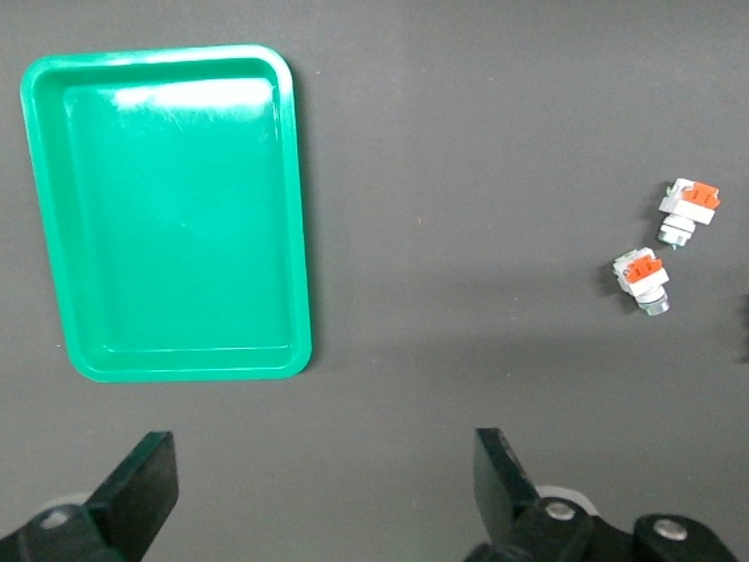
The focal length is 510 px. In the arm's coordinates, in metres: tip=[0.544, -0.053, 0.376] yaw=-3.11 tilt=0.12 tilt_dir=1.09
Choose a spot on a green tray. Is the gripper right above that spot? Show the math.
Green tray: pixel (172, 212)
Going straight down, the gripper lands at: (370, 261)
Error right in the image ≈ -0.205 m
Error up in the image ≈ 0.055 m
Image right, in the arm's axes = (cos(yaw), sin(yaw)) = (cos(-3.11), sin(-3.11)) = (-1.000, -0.032)
Image up, in the arm's axes = (-sin(yaw), cos(yaw)) = (0.032, -1.000)
Move = error right · image right + error up · image up = -0.205 · (-1.000, -0.032) + 0.055 · (0.032, -1.000) = (0.207, -0.048) m
New position = tip + move = (0.544, -0.053) + (0.207, -0.048) = (0.751, -0.101) m
Distance to move = √(0.207² + (-0.048)²) = 0.212 m
Lined up (within 0.02 m)? 0.212 ≥ 0.02, so no
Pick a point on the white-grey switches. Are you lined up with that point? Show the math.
White-grey switches: pixel (642, 279)
Going straight down, the gripper lands at: (370, 261)
Error right in the image ≈ 0.270 m
Error up in the image ≈ -0.016 m
Image right, in the arm's axes = (cos(yaw), sin(yaw)) = (cos(-3.11), sin(-3.11)) = (-1.000, -0.032)
Image up, in the arm's axes = (-sin(yaw), cos(yaw)) = (0.032, -1.000)
Move = error right · image right + error up · image up = 0.270 · (-1.000, -0.032) + (-0.016) · (0.032, -1.000) = (-0.271, 0.007) m
New position = tip + move = (0.544, -0.053) + (-0.271, 0.007) = (0.273, -0.046) m
Distance to move = √((-0.271)² + 0.007²) = 0.271 m
Lined up (within 0.02 m)? 0.271 ≥ 0.02, so no
